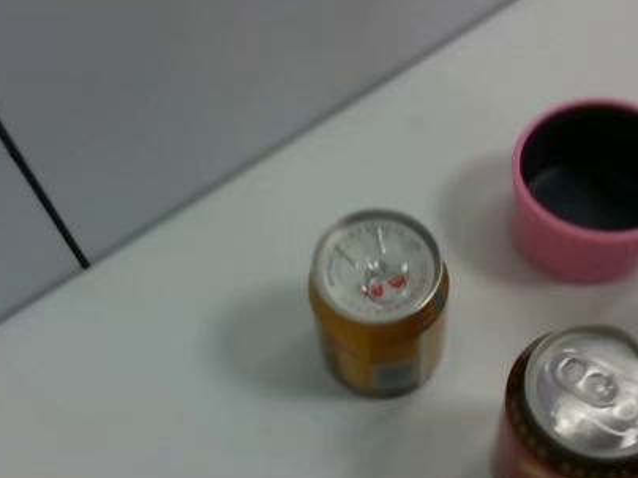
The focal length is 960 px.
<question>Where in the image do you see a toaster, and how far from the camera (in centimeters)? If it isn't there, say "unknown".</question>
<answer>unknown</answer>
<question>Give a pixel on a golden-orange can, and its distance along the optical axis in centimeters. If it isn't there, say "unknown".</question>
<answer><376, 303>, 41cm</answer>
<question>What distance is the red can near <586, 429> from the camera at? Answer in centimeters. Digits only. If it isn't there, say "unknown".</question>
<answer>36</answer>
